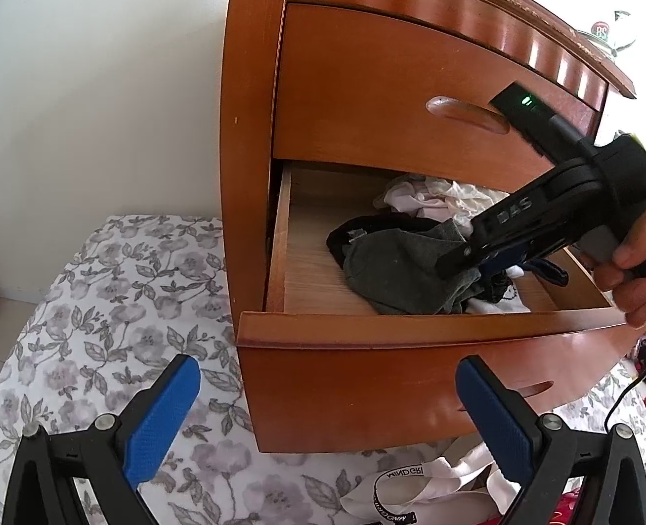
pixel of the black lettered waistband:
(407,489)
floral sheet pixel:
(105,316)
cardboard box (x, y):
Cardboard box not visible
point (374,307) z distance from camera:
27.7 cm
